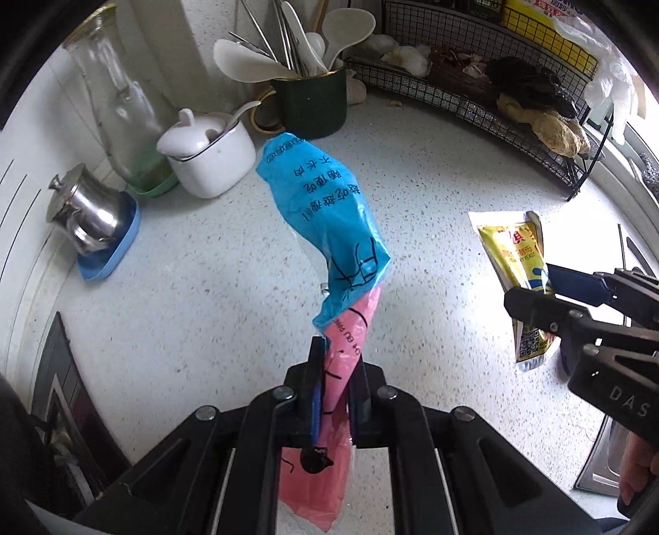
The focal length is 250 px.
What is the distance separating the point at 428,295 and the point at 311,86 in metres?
0.208

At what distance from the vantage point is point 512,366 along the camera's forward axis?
0.146 metres

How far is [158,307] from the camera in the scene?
0.186 metres

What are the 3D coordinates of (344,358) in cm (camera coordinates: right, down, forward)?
(0.4, 2.9, 8.4)

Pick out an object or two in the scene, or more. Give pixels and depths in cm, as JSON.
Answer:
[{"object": "crumpled pink-and-blue plastic wrapper", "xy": [329, 230], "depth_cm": 10.5}]

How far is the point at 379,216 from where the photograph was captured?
20.1cm

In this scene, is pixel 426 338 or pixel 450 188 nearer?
pixel 426 338

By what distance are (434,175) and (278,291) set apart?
0.584ft

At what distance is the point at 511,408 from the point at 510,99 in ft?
1.059

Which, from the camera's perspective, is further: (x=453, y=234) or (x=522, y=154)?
(x=522, y=154)

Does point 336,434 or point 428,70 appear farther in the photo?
point 428,70

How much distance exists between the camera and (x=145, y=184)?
0.212 metres

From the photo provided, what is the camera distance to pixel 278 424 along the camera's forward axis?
0.064 meters

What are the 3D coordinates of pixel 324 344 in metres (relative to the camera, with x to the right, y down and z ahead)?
(-0.003, 0.026, 0.094)

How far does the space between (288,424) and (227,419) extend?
0.065 feet

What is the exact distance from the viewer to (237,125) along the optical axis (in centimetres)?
17.5

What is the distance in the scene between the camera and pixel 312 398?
7.3cm

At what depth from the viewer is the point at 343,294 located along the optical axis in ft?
0.321
